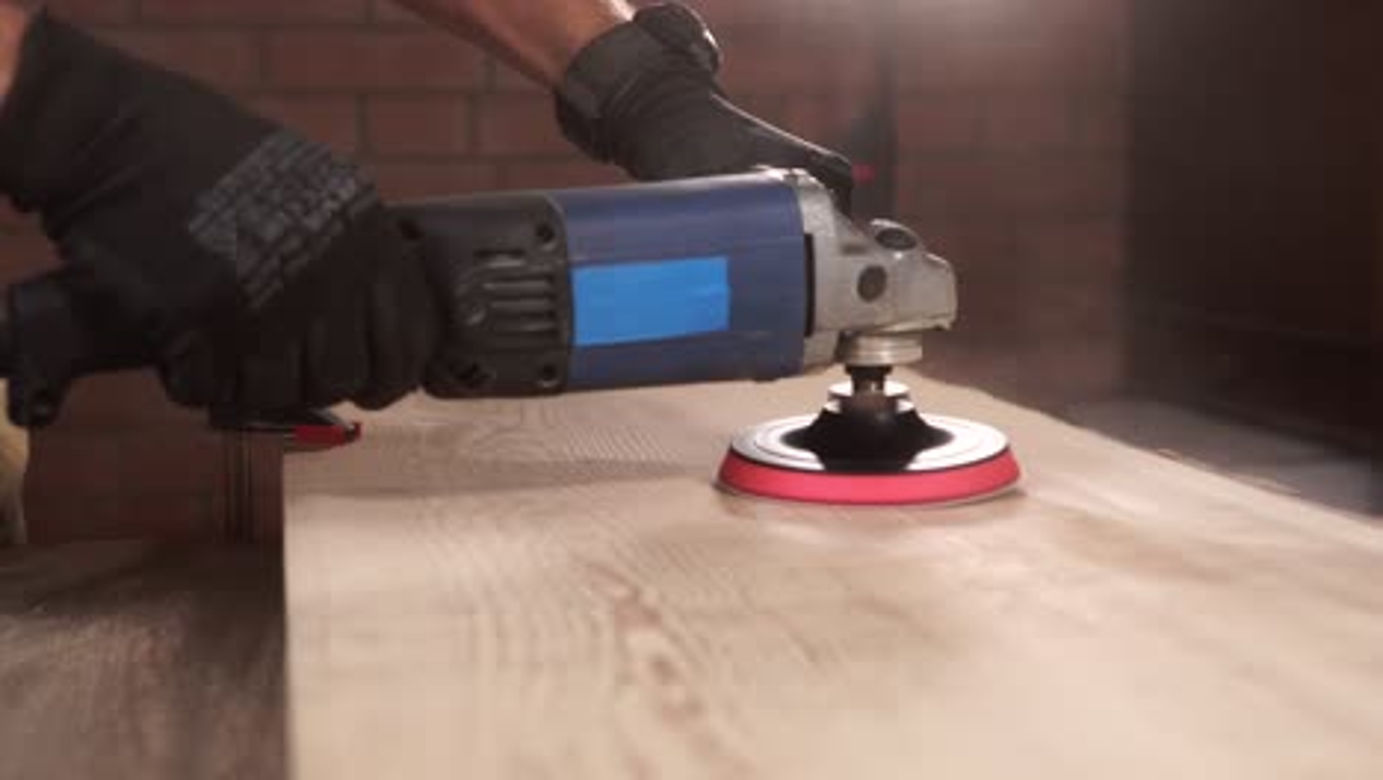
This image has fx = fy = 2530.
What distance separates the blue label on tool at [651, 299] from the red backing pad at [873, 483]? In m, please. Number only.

0.131

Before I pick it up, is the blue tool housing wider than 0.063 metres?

Yes

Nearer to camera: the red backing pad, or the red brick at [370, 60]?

red backing pad

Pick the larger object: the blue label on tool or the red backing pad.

red backing pad

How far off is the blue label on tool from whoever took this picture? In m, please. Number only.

1.093

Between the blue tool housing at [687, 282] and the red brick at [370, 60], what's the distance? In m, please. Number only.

1.059

